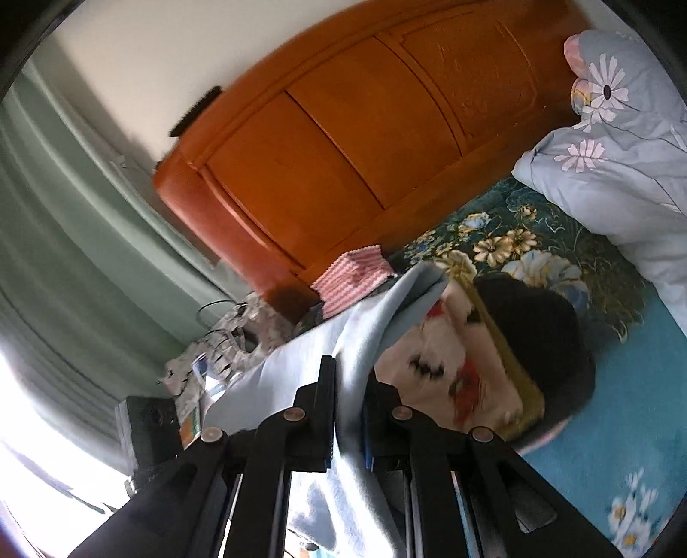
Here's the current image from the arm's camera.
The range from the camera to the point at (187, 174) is 52.7 cm.
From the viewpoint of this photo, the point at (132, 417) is 19.5 cm away.
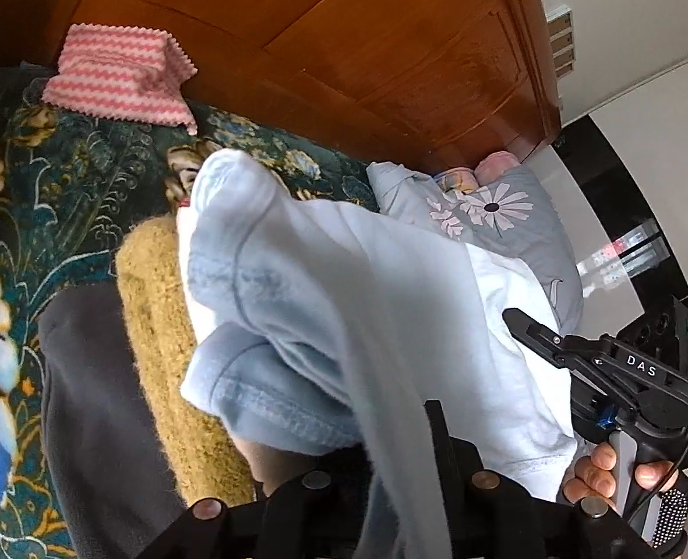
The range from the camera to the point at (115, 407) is 20.6 cm.
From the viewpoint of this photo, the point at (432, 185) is 82.9 cm away.
